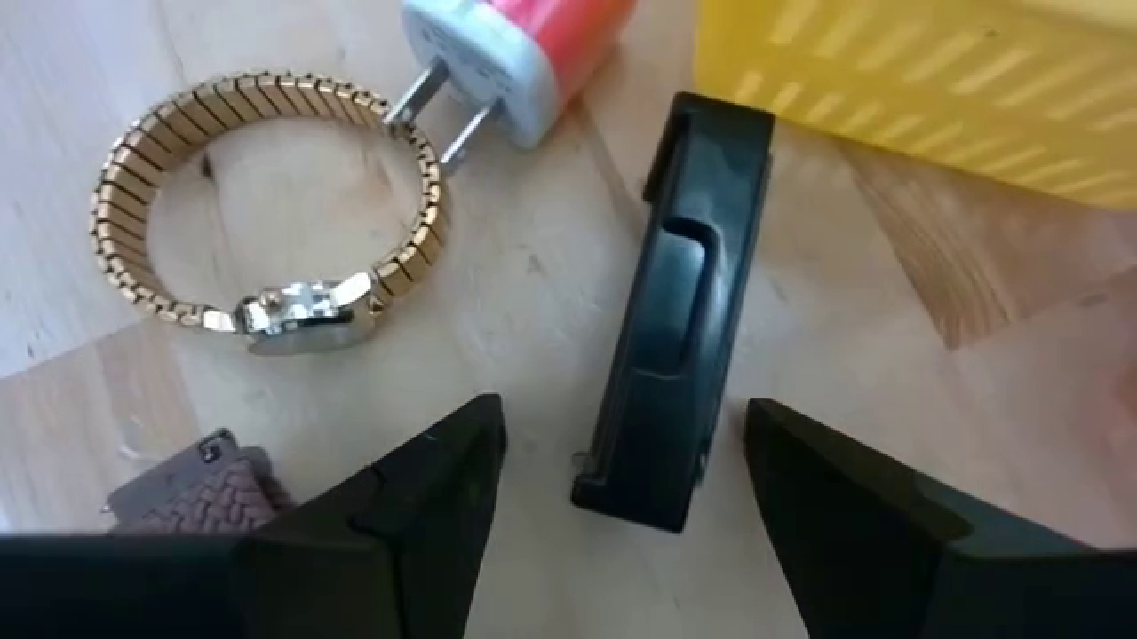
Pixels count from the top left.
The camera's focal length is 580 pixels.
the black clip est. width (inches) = 0.6
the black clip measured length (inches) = 2.4
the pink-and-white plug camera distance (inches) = 3.5
